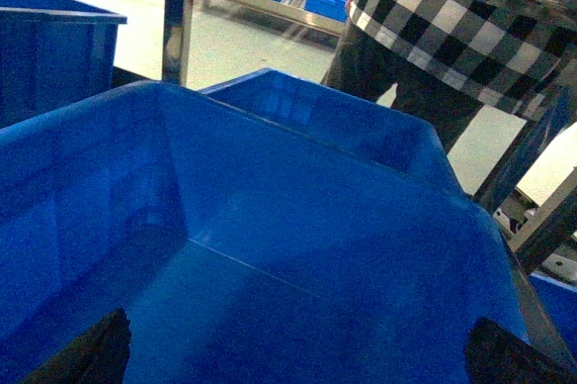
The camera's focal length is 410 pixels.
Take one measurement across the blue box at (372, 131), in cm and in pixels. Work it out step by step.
Physical span ~ 33.1 cm
Opposite edges: (236, 79), (448, 161)
Span in the image = sqrt((448 - 236)**2 + (161 - 79)**2) = 227 px
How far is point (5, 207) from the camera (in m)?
0.257
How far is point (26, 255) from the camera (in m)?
0.295
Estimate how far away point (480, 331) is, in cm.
9.5
